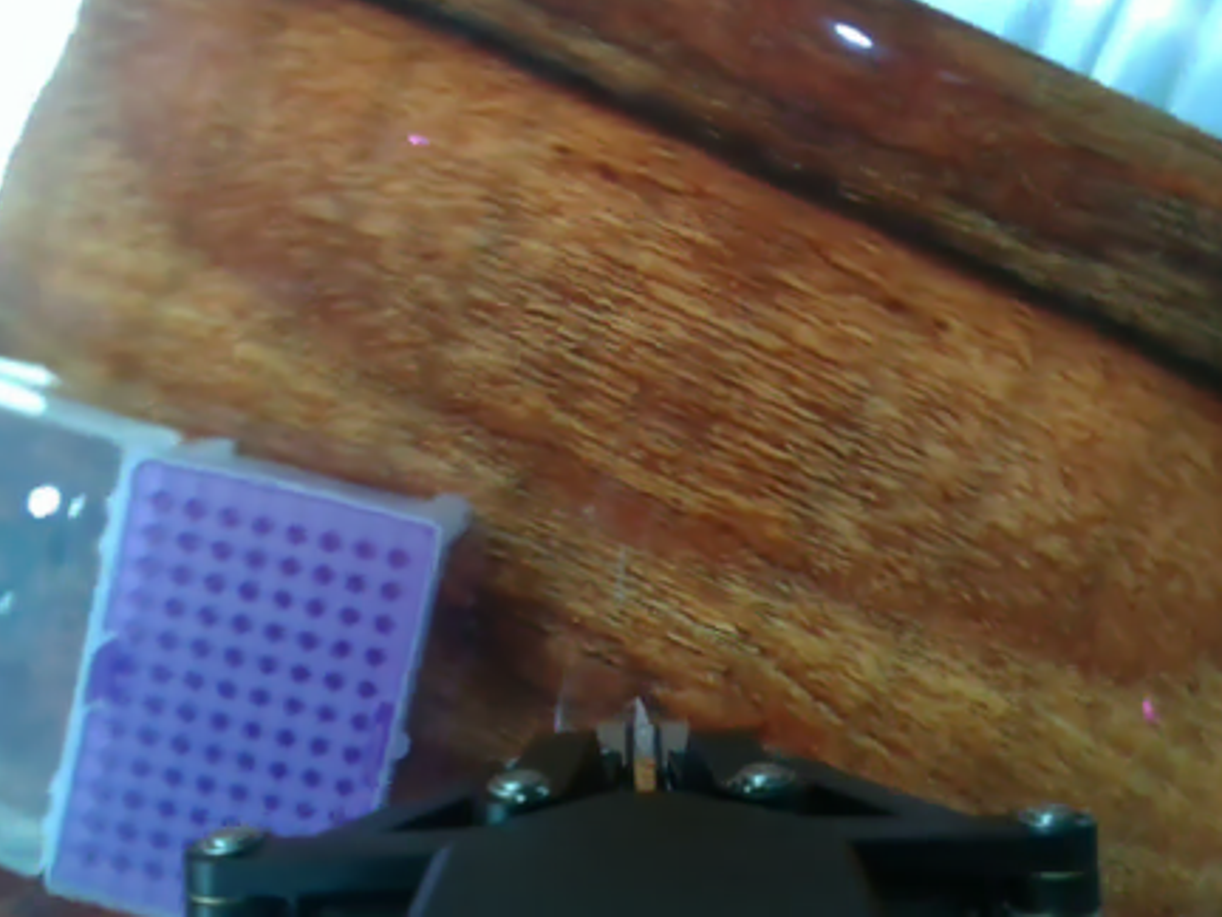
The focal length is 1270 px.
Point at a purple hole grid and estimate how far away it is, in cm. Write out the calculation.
Position in the image: (270, 581)
Edges: (89, 669), (395, 741)
Apparent size = √((395 - 89)² + (741 - 669)²) = 314 px
Physical size ≈ 8.2 cm
Distance from the camera = focal length × physical size / apparent size = 1270 × 8.2 / 314 = 33.2 cm
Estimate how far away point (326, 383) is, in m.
0.37
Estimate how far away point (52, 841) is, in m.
0.34
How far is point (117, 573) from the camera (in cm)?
33.4
